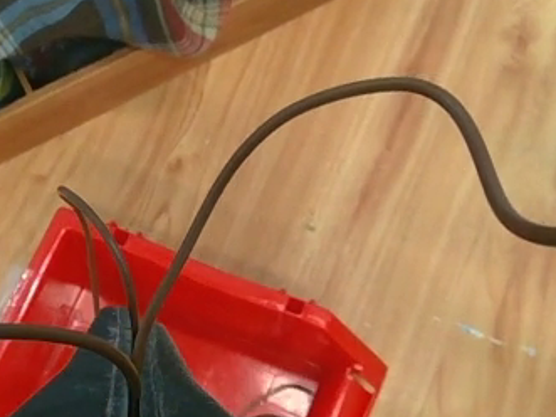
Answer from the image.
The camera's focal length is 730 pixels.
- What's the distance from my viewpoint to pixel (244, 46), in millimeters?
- The camera is 474 mm from pixel (244, 46).
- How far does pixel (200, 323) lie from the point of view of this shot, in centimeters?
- 38.9 cm from the camera.
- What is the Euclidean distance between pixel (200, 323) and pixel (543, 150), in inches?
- Straight line: 9.1 in.
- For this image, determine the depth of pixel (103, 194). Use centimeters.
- It's roughly 43.0 cm from the lens.
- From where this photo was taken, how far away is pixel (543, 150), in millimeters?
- Roughly 468 mm from the viewpoint.
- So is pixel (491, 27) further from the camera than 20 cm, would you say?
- yep
